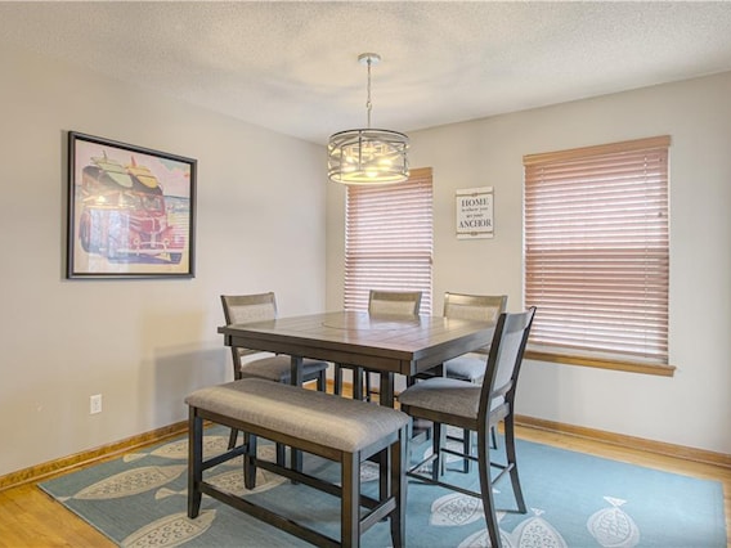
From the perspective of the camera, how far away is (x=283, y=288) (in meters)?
4.40

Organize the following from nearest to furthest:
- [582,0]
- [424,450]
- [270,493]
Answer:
[582,0]
[270,493]
[424,450]

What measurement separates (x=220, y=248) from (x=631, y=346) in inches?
125

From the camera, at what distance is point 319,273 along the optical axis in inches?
190

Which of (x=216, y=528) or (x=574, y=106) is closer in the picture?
(x=216, y=528)

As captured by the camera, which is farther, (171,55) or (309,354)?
(171,55)

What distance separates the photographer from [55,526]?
224 cm

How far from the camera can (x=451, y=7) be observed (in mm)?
2196

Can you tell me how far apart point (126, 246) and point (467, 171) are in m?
2.69

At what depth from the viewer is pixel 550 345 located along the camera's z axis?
11.6 ft

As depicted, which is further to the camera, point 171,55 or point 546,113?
point 546,113

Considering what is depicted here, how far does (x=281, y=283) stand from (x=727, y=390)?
11.4ft

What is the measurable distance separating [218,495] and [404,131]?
3330 millimetres

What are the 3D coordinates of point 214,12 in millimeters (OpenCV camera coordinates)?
(-733, -1271, 2283)

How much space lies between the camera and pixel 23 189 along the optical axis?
2.72 meters

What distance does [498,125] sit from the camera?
377 cm

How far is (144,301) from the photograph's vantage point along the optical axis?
330cm

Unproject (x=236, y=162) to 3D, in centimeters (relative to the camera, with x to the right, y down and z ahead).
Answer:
(-108, -93, 393)

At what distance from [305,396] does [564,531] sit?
4.46 feet

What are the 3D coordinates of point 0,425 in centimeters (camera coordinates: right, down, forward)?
(-201, 83, 262)

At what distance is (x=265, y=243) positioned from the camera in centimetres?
423

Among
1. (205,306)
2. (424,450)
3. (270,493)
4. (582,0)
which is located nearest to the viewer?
(582,0)

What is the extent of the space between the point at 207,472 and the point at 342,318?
122 cm
